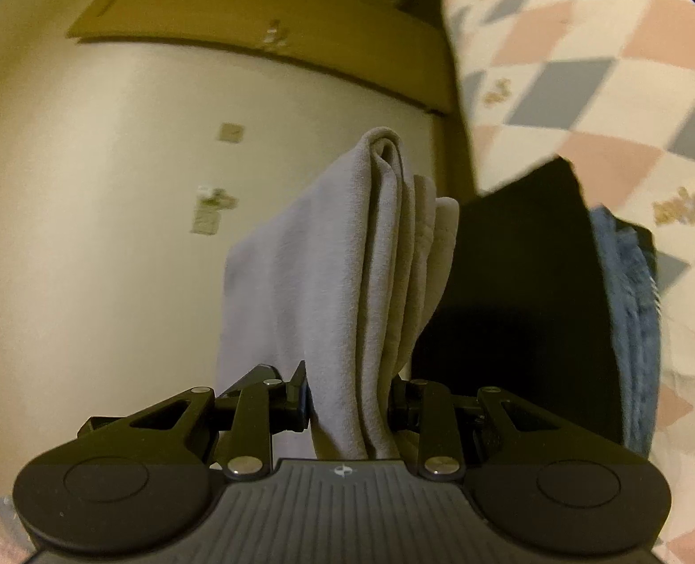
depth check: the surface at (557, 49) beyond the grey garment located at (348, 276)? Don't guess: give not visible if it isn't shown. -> Yes
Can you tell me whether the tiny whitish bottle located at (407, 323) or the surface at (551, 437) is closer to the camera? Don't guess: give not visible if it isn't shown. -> not visible
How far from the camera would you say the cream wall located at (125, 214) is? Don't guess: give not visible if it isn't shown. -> Roughly 0.935 m
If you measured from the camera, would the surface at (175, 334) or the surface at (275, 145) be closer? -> The surface at (175, 334)
